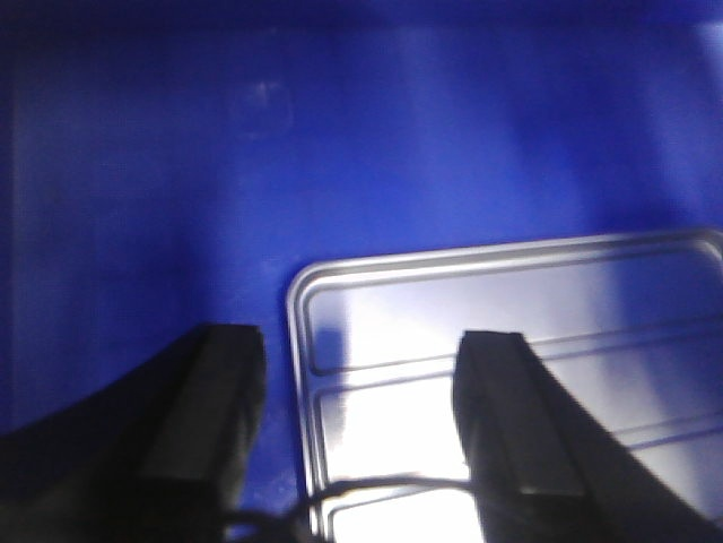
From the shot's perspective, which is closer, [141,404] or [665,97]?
[141,404]

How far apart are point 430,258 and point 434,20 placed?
0.140m

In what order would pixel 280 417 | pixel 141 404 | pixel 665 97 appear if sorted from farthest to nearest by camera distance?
pixel 665 97
pixel 280 417
pixel 141 404

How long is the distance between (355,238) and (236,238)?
5.7 centimetres

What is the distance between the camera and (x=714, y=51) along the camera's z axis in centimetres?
35.3

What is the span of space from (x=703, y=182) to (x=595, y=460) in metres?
0.306

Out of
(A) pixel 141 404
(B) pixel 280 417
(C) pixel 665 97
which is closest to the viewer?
(A) pixel 141 404

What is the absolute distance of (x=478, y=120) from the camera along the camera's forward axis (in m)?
0.305

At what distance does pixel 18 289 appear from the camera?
9.59 inches

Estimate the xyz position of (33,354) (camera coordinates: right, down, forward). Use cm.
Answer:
(-13.3, 4.6, 23.6)

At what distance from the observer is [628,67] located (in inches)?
13.17

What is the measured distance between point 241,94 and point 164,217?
7.5 cm

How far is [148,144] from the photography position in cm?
26.8

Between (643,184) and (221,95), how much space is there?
0.233 m

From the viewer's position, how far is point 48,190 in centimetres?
26.0

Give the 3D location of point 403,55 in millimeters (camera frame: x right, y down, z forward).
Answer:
(30, -105, 309)

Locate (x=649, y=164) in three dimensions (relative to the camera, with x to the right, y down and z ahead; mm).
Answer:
(169, -46, 316)

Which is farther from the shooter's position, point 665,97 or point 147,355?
point 665,97

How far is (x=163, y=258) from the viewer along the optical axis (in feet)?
0.839

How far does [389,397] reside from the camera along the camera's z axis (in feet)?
0.805

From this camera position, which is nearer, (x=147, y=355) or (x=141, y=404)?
(x=141, y=404)

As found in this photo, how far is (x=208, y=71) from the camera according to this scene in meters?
0.284

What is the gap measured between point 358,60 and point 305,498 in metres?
0.218
